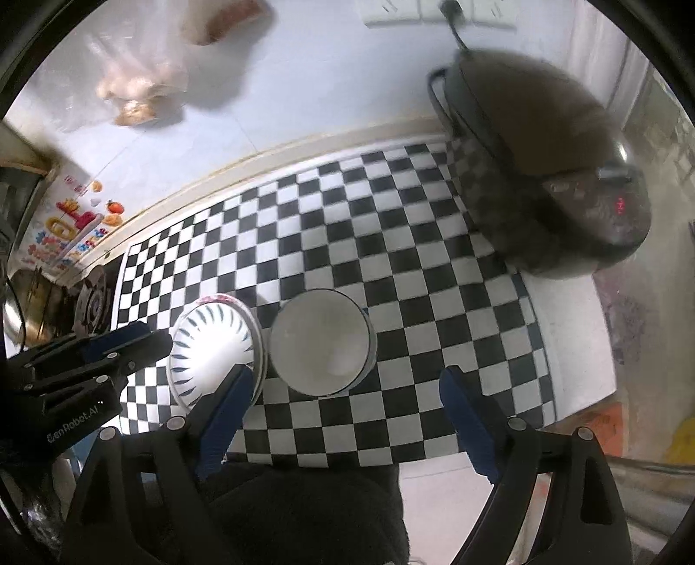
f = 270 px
- How far is the spot at pixel (417, 312) from where the picture was taken? Answer in centimetres. Return JSON.
- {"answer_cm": 29.9}
- Which is farther out, the cloth @ (391, 261) or the spot at pixel (177, 151)? Return JSON.
- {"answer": "spot at pixel (177, 151)"}
- Determine the distance from the cloth @ (391, 261) to the spot at pixel (400, 327). Answer in centimetres. Return JSON.
- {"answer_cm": 8.2}
- Identify the one closer to the camera: the spot at pixel (132, 315) or the spot at pixel (400, 327). Return JSON.
- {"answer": "spot at pixel (400, 327)"}
